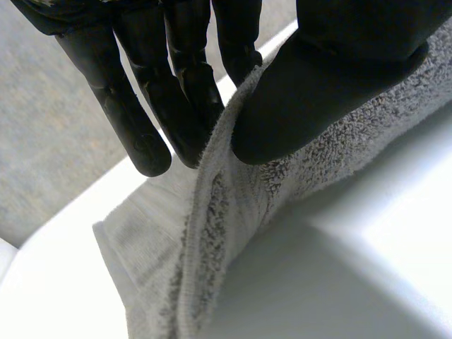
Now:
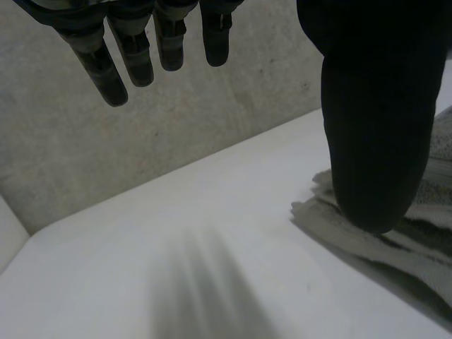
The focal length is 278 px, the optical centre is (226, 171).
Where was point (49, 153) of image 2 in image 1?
[5, 160]
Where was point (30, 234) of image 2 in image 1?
[17, 247]
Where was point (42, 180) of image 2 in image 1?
[9, 190]
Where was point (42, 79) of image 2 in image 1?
out of view
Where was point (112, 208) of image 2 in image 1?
[91, 198]
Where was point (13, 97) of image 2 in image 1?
out of view
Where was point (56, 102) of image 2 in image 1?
out of view
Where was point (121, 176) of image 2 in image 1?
[91, 164]
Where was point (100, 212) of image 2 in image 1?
[80, 206]
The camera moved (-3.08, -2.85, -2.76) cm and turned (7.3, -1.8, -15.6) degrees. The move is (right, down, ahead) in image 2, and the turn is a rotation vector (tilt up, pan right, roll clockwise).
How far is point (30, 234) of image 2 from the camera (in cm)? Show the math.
Match in image 1: (17, 247)
Lens distortion: small
With the camera's turn undone = (17, 247) rotated by (-7.3, 1.8, 15.6) degrees = (7, 224)
Disparity in x = 7 - 30 = -23 px
Pixels from centre = 7 - 226 = -219 px
Depth = (focal length × move right - pixels from centre × move ahead) / disparity = (278 × (-3.08) - (-219) × (-2.76)) / (-23) = (-856.24 - 604.44) / (-23) = -1460.68 / (-23) = 63.5 cm
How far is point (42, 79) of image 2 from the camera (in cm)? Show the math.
Match in image 1: out of view, so can't triangulate
Estimated depth ≈ 57.7 cm
